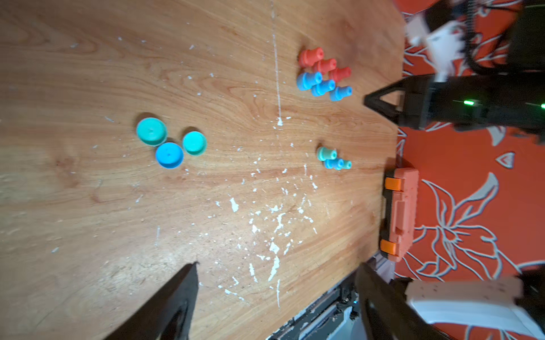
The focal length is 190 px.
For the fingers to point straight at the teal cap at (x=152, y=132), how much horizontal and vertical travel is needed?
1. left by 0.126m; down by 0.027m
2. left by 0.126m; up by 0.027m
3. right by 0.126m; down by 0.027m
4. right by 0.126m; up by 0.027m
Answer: 2
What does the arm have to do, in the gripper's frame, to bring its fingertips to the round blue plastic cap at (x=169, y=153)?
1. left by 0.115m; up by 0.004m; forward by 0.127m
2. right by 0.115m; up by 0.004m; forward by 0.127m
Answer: 1
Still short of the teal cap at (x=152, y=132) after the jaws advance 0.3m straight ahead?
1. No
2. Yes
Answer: 1
